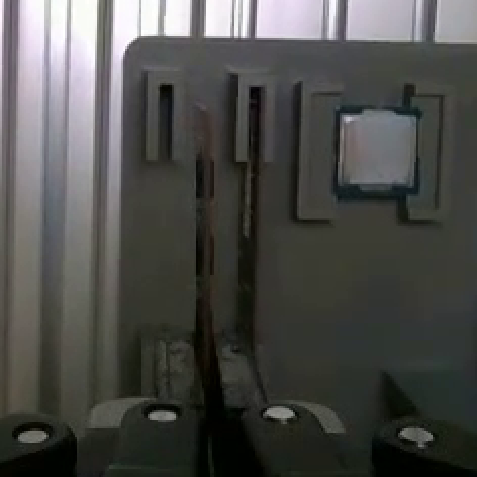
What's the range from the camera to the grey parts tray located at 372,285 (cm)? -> 34.5 cm
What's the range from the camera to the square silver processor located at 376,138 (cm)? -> 32.8 cm
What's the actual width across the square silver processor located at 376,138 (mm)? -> 32 mm
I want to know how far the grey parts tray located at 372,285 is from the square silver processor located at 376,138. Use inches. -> 2.6 in
